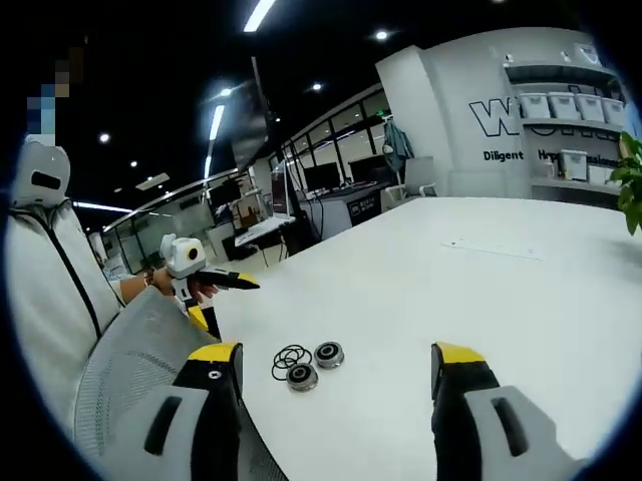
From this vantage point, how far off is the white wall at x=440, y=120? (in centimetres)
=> 188.6cm
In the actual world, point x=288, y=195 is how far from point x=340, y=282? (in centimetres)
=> 48.7cm
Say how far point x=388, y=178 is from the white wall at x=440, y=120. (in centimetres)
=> 105.7cm
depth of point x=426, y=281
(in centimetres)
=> 39.8cm
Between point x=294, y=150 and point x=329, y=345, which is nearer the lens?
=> point x=329, y=345
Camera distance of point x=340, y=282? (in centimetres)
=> 49.8cm
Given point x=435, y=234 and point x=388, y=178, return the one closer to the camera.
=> point x=435, y=234
